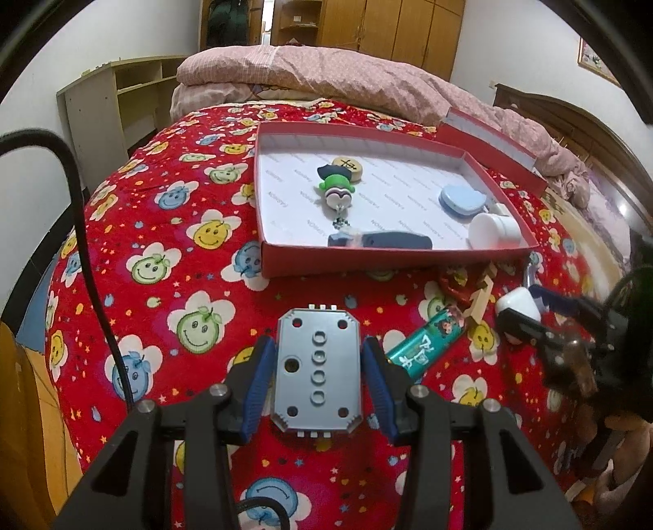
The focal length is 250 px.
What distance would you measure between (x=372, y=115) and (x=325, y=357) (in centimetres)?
55.4

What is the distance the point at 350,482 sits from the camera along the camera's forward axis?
0.317 feet

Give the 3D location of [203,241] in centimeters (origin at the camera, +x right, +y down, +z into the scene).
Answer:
(-8.1, -2.7, 16.6)

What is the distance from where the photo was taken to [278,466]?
0.322 ft

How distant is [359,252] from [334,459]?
115mm

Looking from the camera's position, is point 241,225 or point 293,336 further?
point 241,225

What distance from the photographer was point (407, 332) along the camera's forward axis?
14.9 centimetres

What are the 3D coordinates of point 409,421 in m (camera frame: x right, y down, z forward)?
(0.029, 0.045, 0.065)

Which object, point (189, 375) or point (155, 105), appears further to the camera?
point (155, 105)

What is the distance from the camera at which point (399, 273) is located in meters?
0.172

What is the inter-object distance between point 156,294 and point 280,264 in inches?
3.25

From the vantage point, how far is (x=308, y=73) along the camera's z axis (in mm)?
554

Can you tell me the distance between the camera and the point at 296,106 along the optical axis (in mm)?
472

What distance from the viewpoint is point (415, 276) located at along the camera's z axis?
0.173 m

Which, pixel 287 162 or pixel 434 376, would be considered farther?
pixel 287 162

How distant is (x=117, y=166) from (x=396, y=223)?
1334 millimetres

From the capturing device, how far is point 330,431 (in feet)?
0.319

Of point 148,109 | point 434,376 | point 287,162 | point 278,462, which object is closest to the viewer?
point 278,462

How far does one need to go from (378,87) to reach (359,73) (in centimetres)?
7.7

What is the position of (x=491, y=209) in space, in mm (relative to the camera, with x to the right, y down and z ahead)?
(199, -79, 225)

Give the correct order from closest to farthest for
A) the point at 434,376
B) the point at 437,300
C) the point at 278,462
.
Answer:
the point at 278,462 → the point at 434,376 → the point at 437,300

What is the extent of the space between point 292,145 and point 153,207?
15.5 cm

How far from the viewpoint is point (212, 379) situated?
0.117 metres
